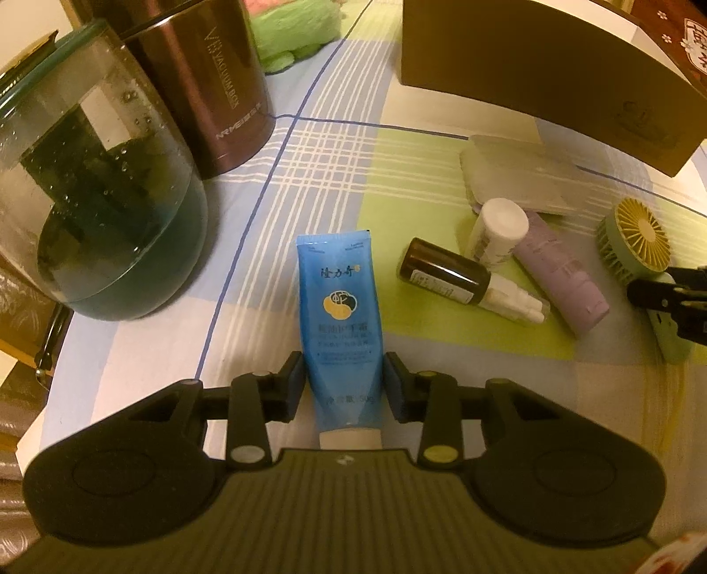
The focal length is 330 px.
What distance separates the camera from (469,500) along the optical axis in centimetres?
4.7

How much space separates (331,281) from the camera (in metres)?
0.16

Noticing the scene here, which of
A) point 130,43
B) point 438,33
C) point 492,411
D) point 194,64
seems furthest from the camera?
point 438,33

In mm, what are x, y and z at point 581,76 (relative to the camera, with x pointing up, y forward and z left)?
(178, 189, -206)

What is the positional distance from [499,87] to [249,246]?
0.848 ft

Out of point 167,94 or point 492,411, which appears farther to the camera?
point 167,94

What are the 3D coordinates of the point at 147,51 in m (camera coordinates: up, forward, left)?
(0.131, 0.129, 0.113)

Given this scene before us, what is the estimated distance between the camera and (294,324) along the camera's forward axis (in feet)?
0.60

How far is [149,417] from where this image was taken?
0.07 meters

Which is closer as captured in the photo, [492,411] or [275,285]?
[492,411]

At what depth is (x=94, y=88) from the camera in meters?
0.09

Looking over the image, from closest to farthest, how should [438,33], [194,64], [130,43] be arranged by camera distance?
[130,43] < [194,64] < [438,33]

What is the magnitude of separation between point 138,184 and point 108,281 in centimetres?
5.1

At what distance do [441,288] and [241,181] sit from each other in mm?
166

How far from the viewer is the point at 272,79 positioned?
0.29 metres

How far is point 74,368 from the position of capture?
17.4 cm

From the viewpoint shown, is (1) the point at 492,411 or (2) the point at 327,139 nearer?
(1) the point at 492,411

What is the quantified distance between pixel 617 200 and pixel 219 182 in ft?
1.12

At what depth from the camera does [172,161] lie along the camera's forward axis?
14.3 centimetres

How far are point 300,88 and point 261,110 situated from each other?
8.0cm

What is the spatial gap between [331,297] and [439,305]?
6.6cm

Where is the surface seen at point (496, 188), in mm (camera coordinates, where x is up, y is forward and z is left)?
(66, 211, -108)

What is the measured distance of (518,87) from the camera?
0.23 metres
